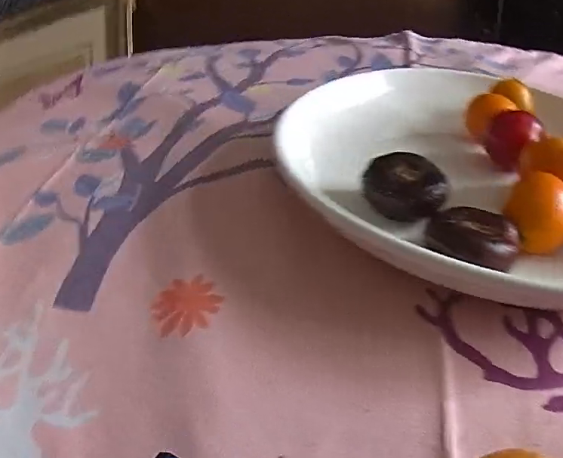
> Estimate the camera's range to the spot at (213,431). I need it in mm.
Around 149 mm.
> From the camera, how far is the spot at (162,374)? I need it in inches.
I'd estimate 6.7 in.
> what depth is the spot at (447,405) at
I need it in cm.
Around 14.7 cm.
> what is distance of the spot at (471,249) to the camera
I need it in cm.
Roughly 17.1 cm from the viewpoint.
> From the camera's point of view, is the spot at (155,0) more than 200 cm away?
nope
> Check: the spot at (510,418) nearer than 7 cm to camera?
nope
